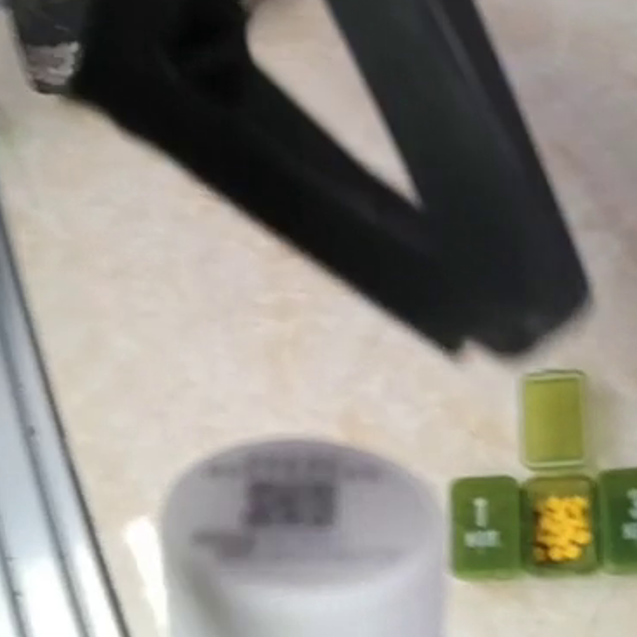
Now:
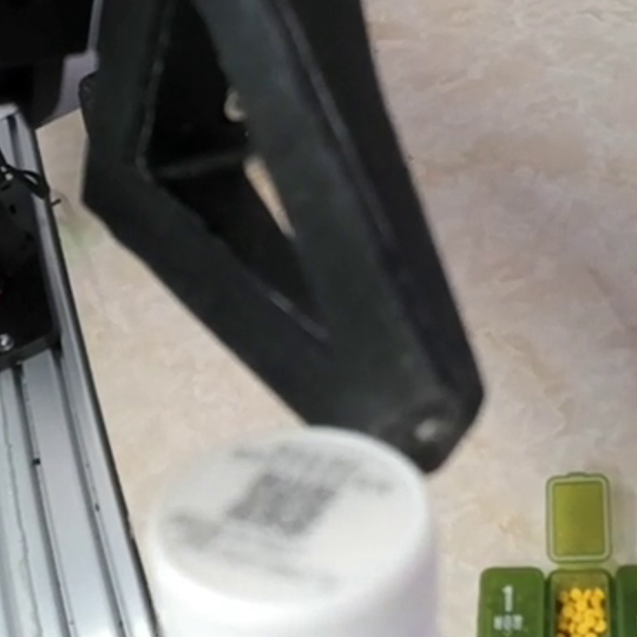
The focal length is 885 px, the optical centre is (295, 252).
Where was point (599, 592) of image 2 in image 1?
[580, 500]
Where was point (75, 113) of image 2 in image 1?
[0, 14]
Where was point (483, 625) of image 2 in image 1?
[454, 543]
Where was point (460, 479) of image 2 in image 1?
[423, 380]
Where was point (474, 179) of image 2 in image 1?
hidden
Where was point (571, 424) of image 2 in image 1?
hidden
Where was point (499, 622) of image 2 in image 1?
[471, 538]
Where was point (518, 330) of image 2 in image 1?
hidden
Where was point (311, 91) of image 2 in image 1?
moved
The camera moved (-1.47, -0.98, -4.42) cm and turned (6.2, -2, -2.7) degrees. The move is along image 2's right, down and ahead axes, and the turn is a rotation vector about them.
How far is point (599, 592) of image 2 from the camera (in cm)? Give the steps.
Match in image 1: (580, 500)
Lens distortion: too large to triangulate
Depth: about 36.6 cm
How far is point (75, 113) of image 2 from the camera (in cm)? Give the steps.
Match in image 1: (0, 14)
Lens distortion: too large to triangulate
Depth: about 78.3 cm
